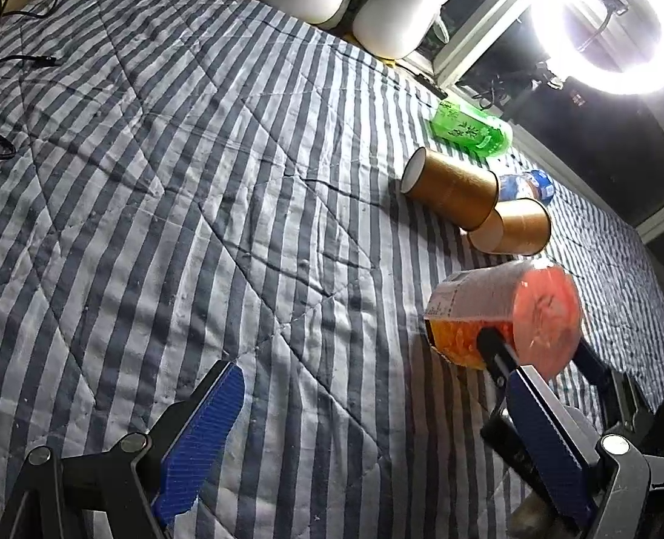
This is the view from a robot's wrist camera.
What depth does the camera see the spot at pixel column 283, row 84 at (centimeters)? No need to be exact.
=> roughly 39 centimeters
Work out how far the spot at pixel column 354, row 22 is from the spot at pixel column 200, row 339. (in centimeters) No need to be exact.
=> roughly 59 centimeters
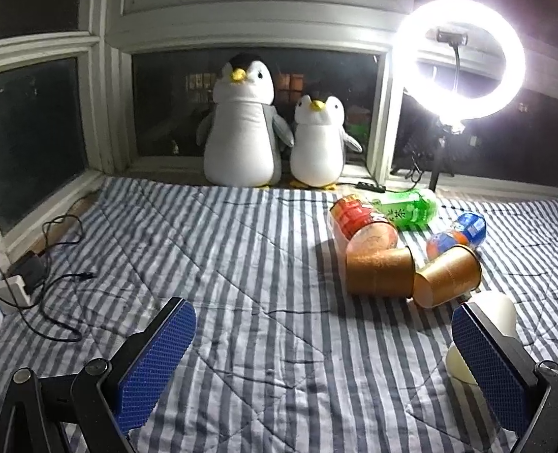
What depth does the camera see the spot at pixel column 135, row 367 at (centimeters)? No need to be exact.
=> roughly 8 centimeters
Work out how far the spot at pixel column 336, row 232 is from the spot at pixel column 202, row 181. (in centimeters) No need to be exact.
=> roughly 40 centimeters
